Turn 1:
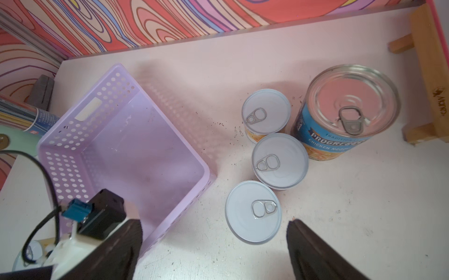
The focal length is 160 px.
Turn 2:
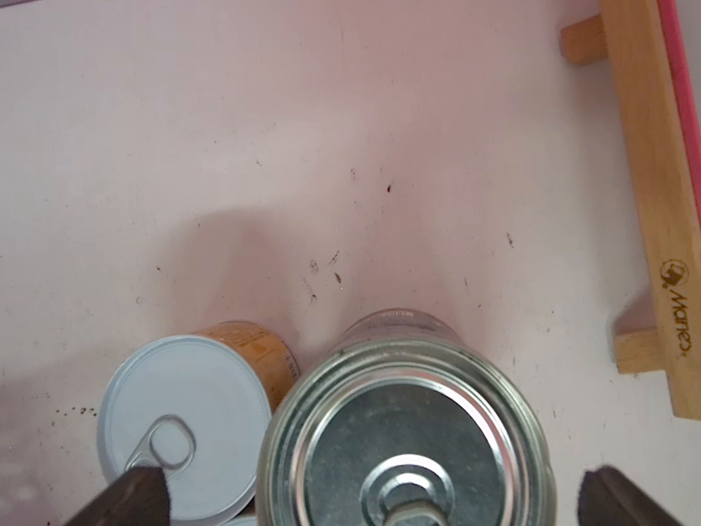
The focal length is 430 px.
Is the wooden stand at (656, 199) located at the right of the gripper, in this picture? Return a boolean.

true

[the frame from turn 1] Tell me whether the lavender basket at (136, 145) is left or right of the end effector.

left

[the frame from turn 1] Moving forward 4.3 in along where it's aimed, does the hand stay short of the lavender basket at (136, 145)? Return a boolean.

true

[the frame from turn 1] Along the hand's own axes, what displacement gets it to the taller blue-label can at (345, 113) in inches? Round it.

right: 6 in, then up: 1 in, then forward: 4 in

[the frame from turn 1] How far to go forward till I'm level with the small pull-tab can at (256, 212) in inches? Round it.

3 in

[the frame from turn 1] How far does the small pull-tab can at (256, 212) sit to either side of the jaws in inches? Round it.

right: 2 in

